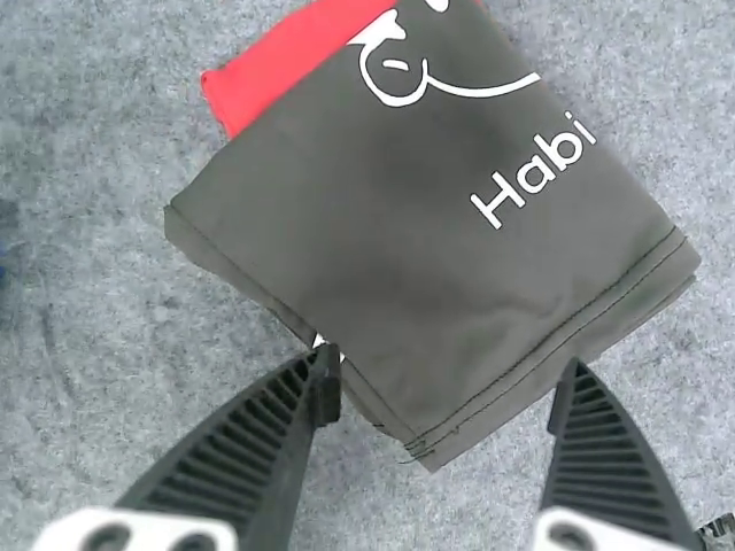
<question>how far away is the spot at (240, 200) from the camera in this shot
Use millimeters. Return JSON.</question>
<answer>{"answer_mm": 191}</answer>
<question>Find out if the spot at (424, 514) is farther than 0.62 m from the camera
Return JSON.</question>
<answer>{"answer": false}</answer>
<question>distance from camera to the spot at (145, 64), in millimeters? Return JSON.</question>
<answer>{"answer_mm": 261}</answer>
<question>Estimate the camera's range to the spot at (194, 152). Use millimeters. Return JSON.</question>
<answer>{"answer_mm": 263}</answer>
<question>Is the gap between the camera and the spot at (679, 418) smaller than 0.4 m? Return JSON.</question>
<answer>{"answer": true}</answer>
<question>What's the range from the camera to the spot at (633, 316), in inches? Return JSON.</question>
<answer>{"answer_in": 8.7}</answer>
